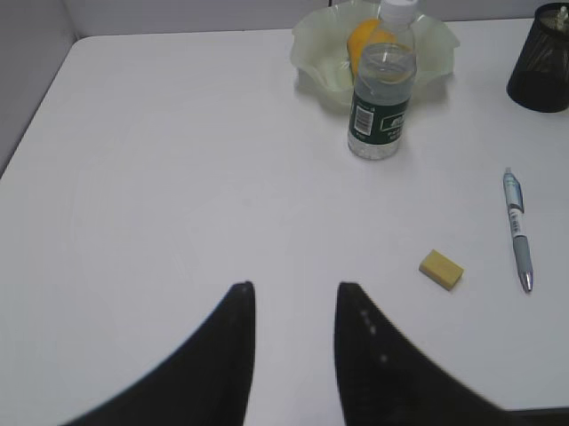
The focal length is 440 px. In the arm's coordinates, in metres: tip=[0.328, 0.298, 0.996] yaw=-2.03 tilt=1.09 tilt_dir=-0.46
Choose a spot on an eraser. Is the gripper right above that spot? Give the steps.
Eraser: pixel (441, 270)
Spot straight below the gripper: below the image
Offset right in the image ~ 0.134 m
Offset up in the image ~ 0.156 m
Image right, in the arm's axes = (cos(yaw), sin(yaw)) = (cos(-2.03), sin(-2.03)) = (-0.443, -0.896)
Image up, in the arm's axes = (-sin(yaw), cos(yaw)) = (0.896, -0.443)
Move = offset right * image right + offset up * image up = 0.134 * (-0.443, -0.896) + 0.156 * (0.896, -0.443) = (0.080, -0.189) m
Target = tip + move = (0.328, 0.298) + (0.080, -0.189) = (0.408, 0.109) m
Length of the move = sqrt(0.080**2 + (-0.189)**2) = 0.205 m
Lined up (within 0.02 m)? 0.205 >= 0.02, so no
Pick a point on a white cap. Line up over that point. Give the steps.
White cap: pixel (400, 13)
Spot straight below the gripper: below the image
Offset right in the image ~ 0.094 m
Offset up in the image ~ 0.320 m
Image right, in the arm's axes = (cos(yaw), sin(yaw)) = (cos(-2.03), sin(-2.03)) = (-0.443, -0.896)
Image up, in the arm's axes = (-sin(yaw), cos(yaw)) = (0.896, -0.443)
Move = offset right * image right + offset up * image up = 0.094 * (-0.443, -0.896) + 0.320 * (0.896, -0.443) = (0.245, -0.226) m
Target = tip + move = (0.328, 0.298) + (0.245, -0.226) = (0.573, 0.072) m
Length of the move = sqrt(0.245**2 + (-0.226)**2) = 0.333 m
Lined up before the move (within 0.02 m)? 0.333 >= 0.02, so no
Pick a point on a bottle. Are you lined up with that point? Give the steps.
Bottle: pixel (388, 61)
Spot straight below the gripper: below the image
Offset right in the image ~ 0.090 m
Offset up in the image ~ 0.316 m
Image right, in the arm's axes = (cos(yaw), sin(yaw)) = (cos(-2.03), sin(-2.03)) = (-0.443, -0.896)
Image up, in the arm's axes = (-sin(yaw), cos(yaw)) = (0.896, -0.443)
Move = offset right * image right + offset up * image up = 0.090 * (-0.443, -0.896) + 0.316 * (0.896, -0.443) = (0.243, -0.221) m
Target = tip + move = (0.328, 0.298) + (0.243, -0.221) = (0.571, 0.077) m
Length of the move = sqrt(0.243**2 + (-0.221)**2) = 0.328 m
Lined up (within 0.02 m)? 0.328 >= 0.02, so no
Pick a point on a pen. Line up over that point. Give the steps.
Pen: pixel (512, 190)
Spot straight below the gripper: below the image
Offset right in the image ~ 0.226 m
Offset up in the image ~ 0.251 m
Image right, in the arm's axes = (cos(yaw), sin(yaw)) = (cos(-2.03), sin(-2.03)) = (-0.443, -0.896)
Image up, in the arm's axes = (-sin(yaw), cos(yaw)) = (0.896, -0.443)
Move = offset right * image right + offset up * image up = 0.226 * (-0.443, -0.896) + 0.251 * (0.896, -0.443) = (0.125, -0.314) m
Target = tip + move = (0.328, 0.298) + (0.125, -0.314) = (0.453, -0.016) m
Length of the move = sqrt(0.125**2 + (-0.314)**2) = 0.338 m
Lined up before the move (within 0.02 m)? 0.338 >= 0.02, so no
